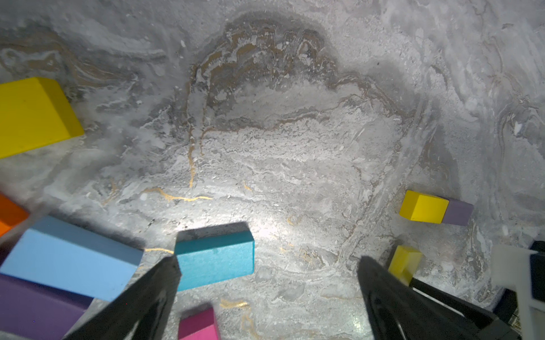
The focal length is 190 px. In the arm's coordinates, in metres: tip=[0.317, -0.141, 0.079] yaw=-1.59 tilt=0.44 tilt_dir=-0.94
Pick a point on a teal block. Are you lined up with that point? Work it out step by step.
Teal block: pixel (215, 259)
Going straight down, the gripper lands at: (239, 209)
Offset right in the image ~ -0.021 m
Offset up in the image ~ -0.028 m
Image right, in the arm's axes = (cos(yaw), sin(yaw)) = (cos(-1.59), sin(-1.59)) = (-0.019, -1.000)
Image up, in the arm's axes = (-sin(yaw), cos(yaw)) = (1.000, -0.019)
Move = offset right * image right + offset up * image up = -0.021 * (-0.019, -1.000) + (-0.028) * (1.000, -0.019) = (-0.028, 0.022) m
Goal = tip + move = (0.317, -0.141) + (-0.028, 0.022) = (0.289, -0.119) m
Distance to move = sqrt((-0.028)**2 + 0.022**2) = 0.036 m
Lined up (within 0.02 m)? 0.036 >= 0.02, so no
